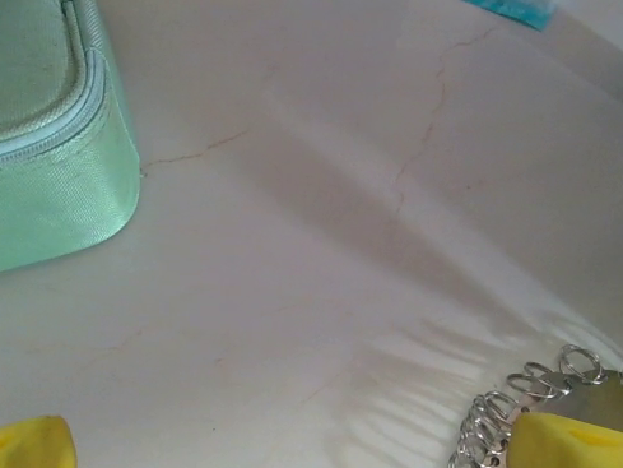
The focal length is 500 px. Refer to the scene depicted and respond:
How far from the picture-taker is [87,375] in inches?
8.96

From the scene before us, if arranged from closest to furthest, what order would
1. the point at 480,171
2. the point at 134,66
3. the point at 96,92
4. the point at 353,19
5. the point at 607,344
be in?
1. the point at 96,92
2. the point at 607,344
3. the point at 480,171
4. the point at 134,66
5. the point at 353,19

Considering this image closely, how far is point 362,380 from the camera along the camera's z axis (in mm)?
241

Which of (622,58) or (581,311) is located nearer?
(581,311)

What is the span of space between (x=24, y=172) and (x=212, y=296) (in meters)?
0.105

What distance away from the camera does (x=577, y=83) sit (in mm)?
377

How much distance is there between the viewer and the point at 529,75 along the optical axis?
1.236 ft

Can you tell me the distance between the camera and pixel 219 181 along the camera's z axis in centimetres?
29.7

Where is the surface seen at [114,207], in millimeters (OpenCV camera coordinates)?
(-102, -14, 252)

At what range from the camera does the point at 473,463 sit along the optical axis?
225mm

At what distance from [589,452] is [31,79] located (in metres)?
0.227

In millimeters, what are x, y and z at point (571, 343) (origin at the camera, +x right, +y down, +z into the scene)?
(134, 57, 262)

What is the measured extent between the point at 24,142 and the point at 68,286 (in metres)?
0.088

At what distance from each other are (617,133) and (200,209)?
28.4 cm

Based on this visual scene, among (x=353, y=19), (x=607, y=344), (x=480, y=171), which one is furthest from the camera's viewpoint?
(x=353, y=19)

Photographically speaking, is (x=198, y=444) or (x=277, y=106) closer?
(x=198, y=444)

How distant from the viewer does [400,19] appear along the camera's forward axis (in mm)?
400

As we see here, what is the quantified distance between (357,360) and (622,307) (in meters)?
0.151

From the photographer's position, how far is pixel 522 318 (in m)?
0.268

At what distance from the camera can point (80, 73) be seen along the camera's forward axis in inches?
8.31

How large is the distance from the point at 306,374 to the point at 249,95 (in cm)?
19.4

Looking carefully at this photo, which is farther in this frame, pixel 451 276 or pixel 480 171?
pixel 480 171

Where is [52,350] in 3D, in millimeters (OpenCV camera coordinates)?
(-125, 56, 232)
